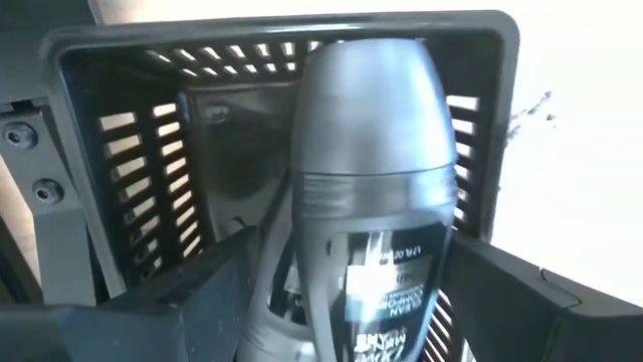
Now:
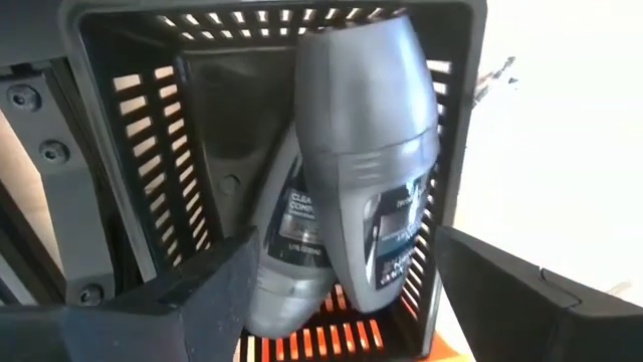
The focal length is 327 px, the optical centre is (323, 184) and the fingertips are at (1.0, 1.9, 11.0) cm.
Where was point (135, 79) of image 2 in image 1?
[128, 118]
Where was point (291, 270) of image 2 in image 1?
[297, 331]
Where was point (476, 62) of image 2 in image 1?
[508, 97]
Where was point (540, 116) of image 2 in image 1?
[583, 156]
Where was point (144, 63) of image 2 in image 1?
[140, 101]
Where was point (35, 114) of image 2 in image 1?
[30, 151]
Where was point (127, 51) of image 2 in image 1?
[120, 89]
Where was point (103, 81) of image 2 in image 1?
[86, 121]
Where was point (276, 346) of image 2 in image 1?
out of view
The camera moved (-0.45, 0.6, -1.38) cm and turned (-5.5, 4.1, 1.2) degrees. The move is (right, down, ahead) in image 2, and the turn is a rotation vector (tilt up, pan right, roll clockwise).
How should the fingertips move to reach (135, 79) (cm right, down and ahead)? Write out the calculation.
Same point in image 1: (128, 118)
Lens distortion: small
Corrected for the turn = (128, 118) rotated by (5.5, -4.1, -1.2) degrees = (88, 85)
Disparity in x = 88 − 135 = -47 px
Pixels from centre = 88 − 323 = -235 px
Depth = (focal length × move right − pixels from centre × move ahead) ÷ disparity = (327 × (-0.45) − (-235) × (-1.38)) ÷ (-47) = (-147.15 − 324.3) ÷ (-47) = -471.45 ÷ (-47) = 10.0 cm
Right of the camera = (x − centre x) × depth ÷ focal length = (135 − 323) × 10.0 ÷ 327 = -5.7 cm
Down from the camera = (y − centre y) × depth ÷ focal length = (79 − 184) × 10.0 ÷ 327 = -3.2 cm
Offset = (right, down, depth) − fingertips = (-5.7, -3.2, 10.0) − (1.0, 1.9, 11.0) = (-6.7, -5.1, -1.0) cm
Would the fingertips close on that exact spot? no
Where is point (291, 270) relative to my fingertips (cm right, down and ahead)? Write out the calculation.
Same point in image 1: (297, 331)
Lens distortion: small
Corrected for the turn = (297, 331) rotated by (5.5, -4.1, -1.2) degrees = (277, 296)
Disparity in y = 296 − 270 = 26 px
Pixels from centre = 296 − 184 = 112 px
Depth = (focal length × move down − pixels from centre × move ahead) ÷ disparity = (327 × 0.6 − 112 × (-1.38)) ÷ 26 = (196.2 − (-154.56)) ÷ 26 = 350.76 ÷ 26 = 13.5 cm
Right of the camera = (x − centre x) × depth ÷ focal length = (291 − 323) × 13.5 ÷ 327 = -1.3 cm
Down from the camera = (y − centre y) × depth ÷ focal length = (270 − 184) × 13.5 ÷ 327 = 3.6 cm
Offset = (right, down, depth) − fingertips = (-1.3, 3.6, 13.5) − (1.0, 1.9, 11.0) = (-2.3, 1.7, 2.5) cm
Would the fingertips close on that exact spot? no
